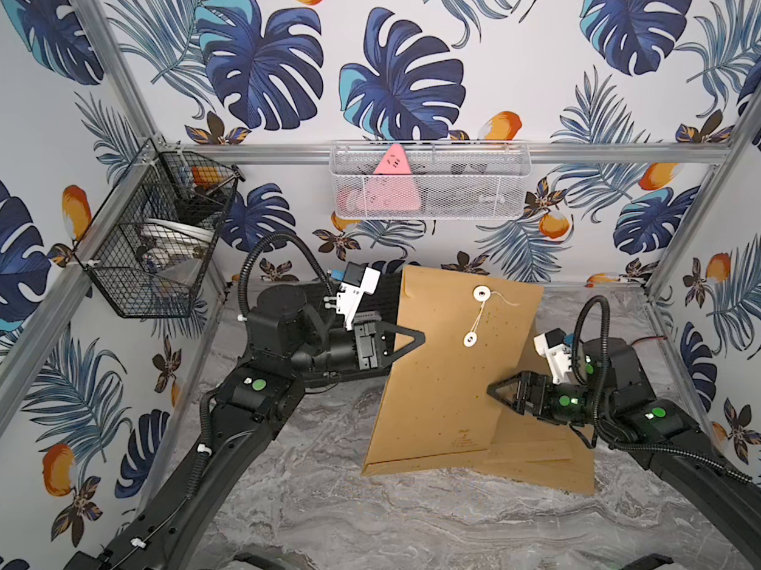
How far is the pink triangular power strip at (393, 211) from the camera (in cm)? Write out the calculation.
Endpoints: (369, 211), (417, 211)
True size ~ 9.6 cm
Size in pixels = 417 - 369 = 48 px
Focal length ~ 450 px
Depth = focal length * true size / size in pixels = 450 * 9.6 / 48 = 90.0 cm
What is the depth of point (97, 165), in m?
0.804
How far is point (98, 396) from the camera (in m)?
0.797
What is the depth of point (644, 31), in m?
0.791
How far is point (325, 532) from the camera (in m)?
0.843
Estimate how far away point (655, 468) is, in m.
0.548
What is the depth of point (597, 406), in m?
0.607
